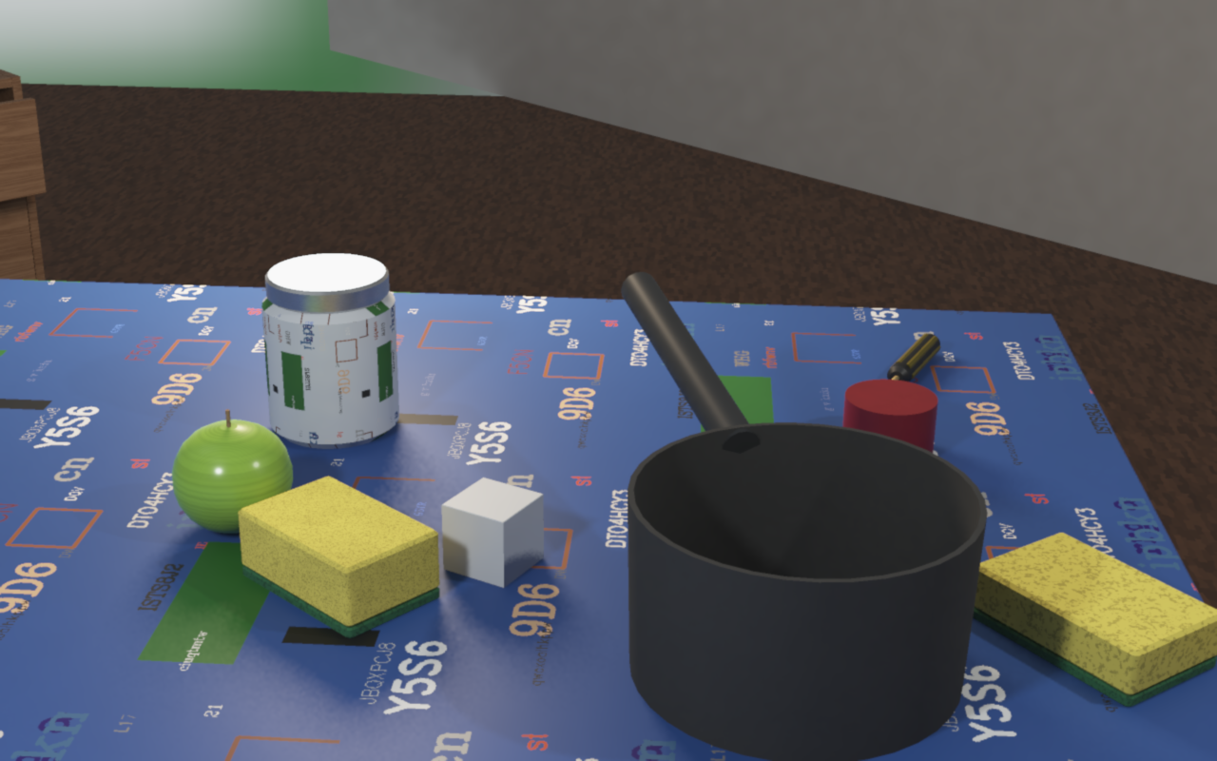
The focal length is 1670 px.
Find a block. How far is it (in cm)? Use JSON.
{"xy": [492, 532], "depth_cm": 89.2}
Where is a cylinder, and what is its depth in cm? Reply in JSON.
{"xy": [893, 410], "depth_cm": 103.6}
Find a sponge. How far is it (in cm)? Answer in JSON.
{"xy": [1096, 617], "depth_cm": 82.0}
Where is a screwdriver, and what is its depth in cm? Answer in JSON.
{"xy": [915, 358], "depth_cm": 117.8}
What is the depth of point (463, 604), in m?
0.89
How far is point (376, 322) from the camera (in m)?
1.04
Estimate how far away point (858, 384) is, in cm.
107.4
